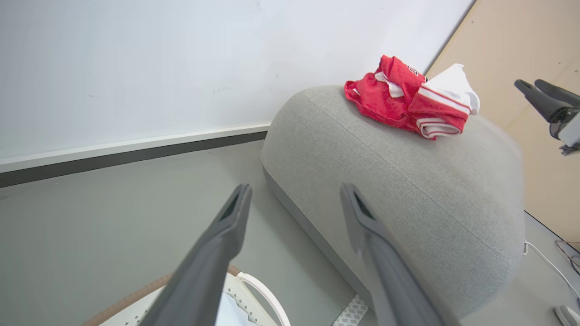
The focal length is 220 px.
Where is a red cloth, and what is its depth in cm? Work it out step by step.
Location: (413, 111)
Edge pixels: (364, 76), (453, 134)
Apparent size = √((453 - 364)² + (134 - 76)²) = 106 px
Actual size ≈ 21.2 cm
Distance from the camera = focal length × actual size / apparent size = 220 × 21.2 / 106 = 44.0 cm
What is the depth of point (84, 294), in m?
0.36
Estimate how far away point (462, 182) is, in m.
0.38
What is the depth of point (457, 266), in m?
0.33
